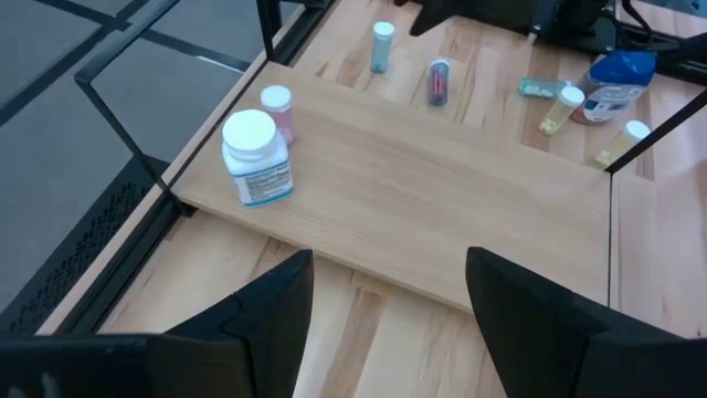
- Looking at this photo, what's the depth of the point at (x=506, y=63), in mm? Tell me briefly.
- The depth of the point at (x=506, y=63) is 523 mm.
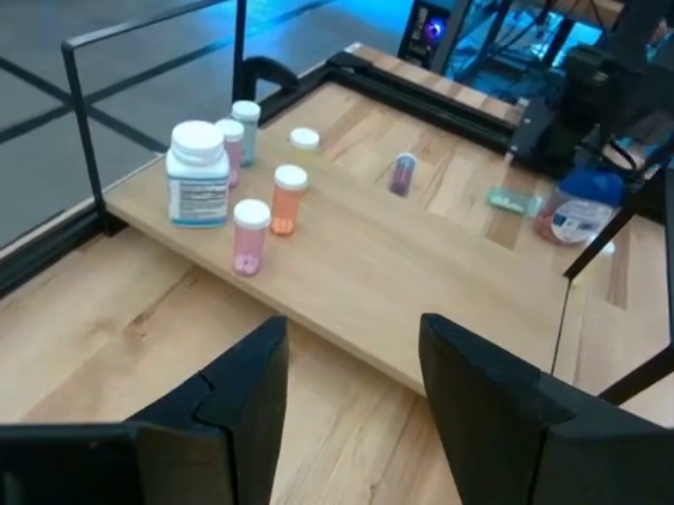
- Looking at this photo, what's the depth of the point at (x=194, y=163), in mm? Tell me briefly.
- The depth of the point at (x=194, y=163) is 343 mm.
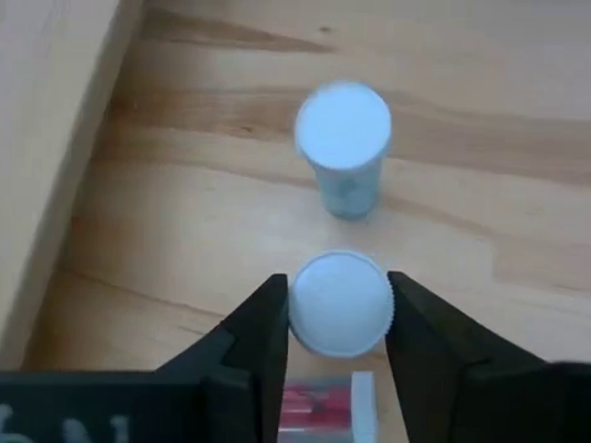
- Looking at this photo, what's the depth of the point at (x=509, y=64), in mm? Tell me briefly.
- The depth of the point at (x=509, y=64) is 170 mm.
